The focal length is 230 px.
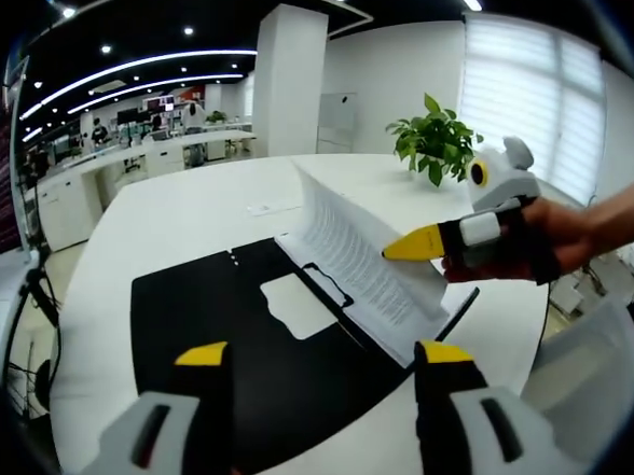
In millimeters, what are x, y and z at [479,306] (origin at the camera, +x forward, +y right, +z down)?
(281, 256, 108)

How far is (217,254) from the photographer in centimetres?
36.2

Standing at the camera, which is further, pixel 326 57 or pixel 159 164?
pixel 326 57

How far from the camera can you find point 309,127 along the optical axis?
2.865 m

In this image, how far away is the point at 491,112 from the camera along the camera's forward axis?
60.73 inches

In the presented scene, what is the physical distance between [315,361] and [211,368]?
165 mm

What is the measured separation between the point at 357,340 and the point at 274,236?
0.240 metres

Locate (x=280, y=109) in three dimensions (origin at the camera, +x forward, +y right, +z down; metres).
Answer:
(2.477, -0.456, -1.588)

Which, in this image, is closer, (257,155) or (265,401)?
(265,401)

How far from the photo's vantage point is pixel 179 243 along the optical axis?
1.251ft

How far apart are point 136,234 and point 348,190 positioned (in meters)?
0.605

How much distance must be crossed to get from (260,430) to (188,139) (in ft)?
8.926

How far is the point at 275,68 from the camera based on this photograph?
2.124 m

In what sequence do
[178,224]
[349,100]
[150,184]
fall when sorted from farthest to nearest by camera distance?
[349,100] → [150,184] → [178,224]

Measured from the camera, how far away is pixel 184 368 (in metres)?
0.069

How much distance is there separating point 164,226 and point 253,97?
298.2 cm

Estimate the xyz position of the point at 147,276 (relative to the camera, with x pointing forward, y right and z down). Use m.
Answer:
(0.294, -0.280, 0.062)

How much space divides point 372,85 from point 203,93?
6.187 metres

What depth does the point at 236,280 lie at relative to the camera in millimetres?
313

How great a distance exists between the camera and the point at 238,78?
5882 millimetres

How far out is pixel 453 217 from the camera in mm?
583

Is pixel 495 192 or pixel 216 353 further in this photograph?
pixel 495 192

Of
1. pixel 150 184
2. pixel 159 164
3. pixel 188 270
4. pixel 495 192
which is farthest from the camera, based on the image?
pixel 159 164
